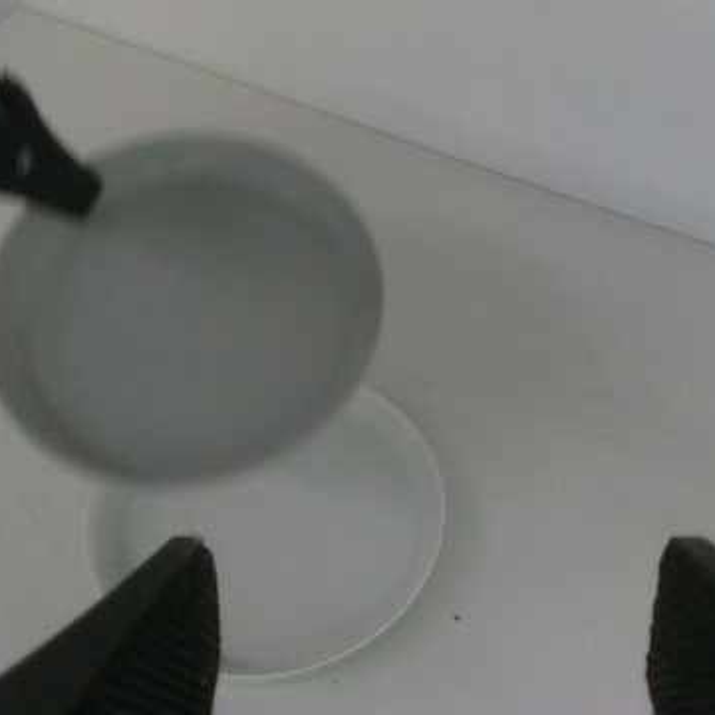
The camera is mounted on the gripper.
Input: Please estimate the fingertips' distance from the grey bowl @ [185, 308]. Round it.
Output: About 35 centimeters.
